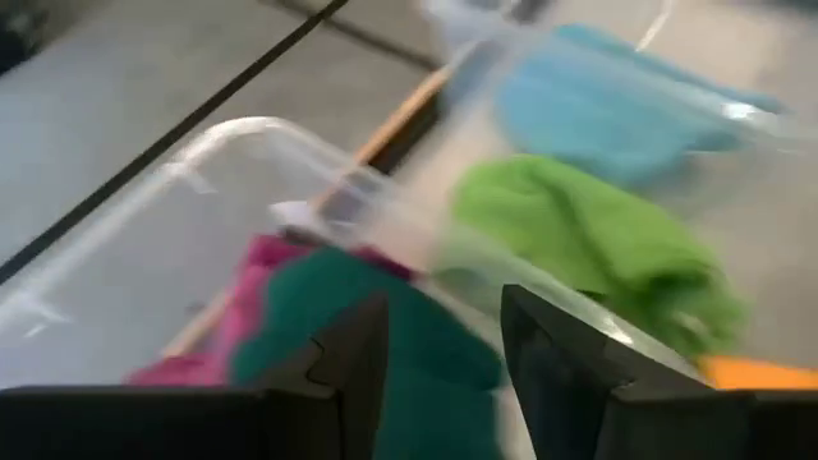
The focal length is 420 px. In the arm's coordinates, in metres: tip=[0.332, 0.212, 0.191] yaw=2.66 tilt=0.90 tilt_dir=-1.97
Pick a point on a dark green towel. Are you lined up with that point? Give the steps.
Dark green towel: pixel (409, 352)
Where the gripper would land if lowered vertically: (455, 362)
Gap right in the picture ≈ -0.017 m
Gap up in the picture ≈ 0.004 m
Picture right, in the arm's axes = (cos(yaw), sin(yaw)) = (cos(2.66), sin(2.66)) = (-0.886, 0.463)
Picture up, in the arm's axes = (-sin(yaw), cos(yaw)) = (-0.463, -0.886)
Move = gap right × picture right + gap up × picture up = -0.017 × (-0.886, 0.463) + 0.004 × (-0.463, -0.886) = (0.013, -0.011) m
New position = tip + move = (0.332, 0.212) + (0.013, -0.011) = (0.345, 0.201) m
Length of the move = √(0.013² + (-0.011)²) = 0.017 m
Lined up (within 0.02 m)? 0.017 < 0.02, so yes
